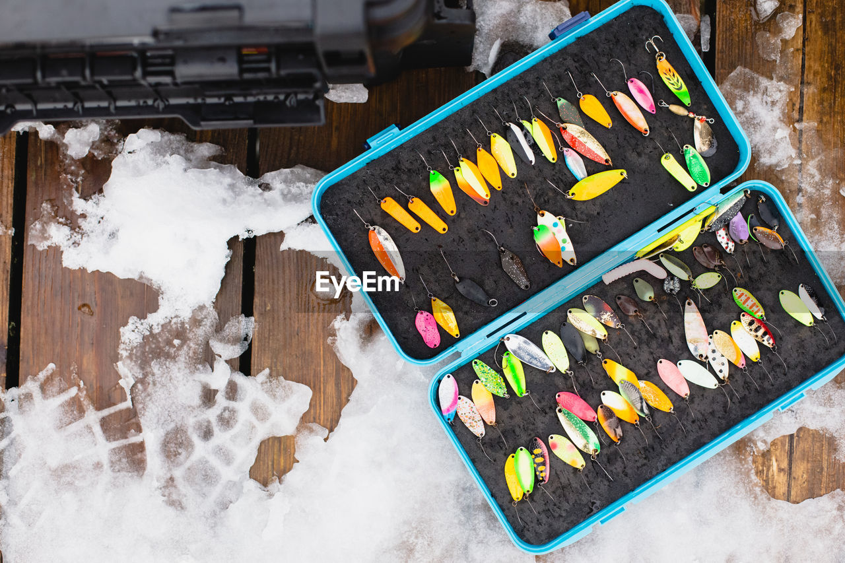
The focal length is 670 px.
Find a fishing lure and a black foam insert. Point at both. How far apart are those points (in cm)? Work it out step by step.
Fishing lure: pixel (555, 231), depth ≈ 36.9 cm
Black foam insert: pixel (513, 196), depth ≈ 37.2 cm
Offset across the image ≈ 3.0 cm
Depth offset = 37.2 - 36.9 = 0.3 cm
Distance = √(offset across the image² + depth offset²) = √(3.0² + 0.3²) = 3.0 cm
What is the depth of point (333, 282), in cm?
40.4
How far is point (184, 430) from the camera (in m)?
0.403
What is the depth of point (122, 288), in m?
0.402
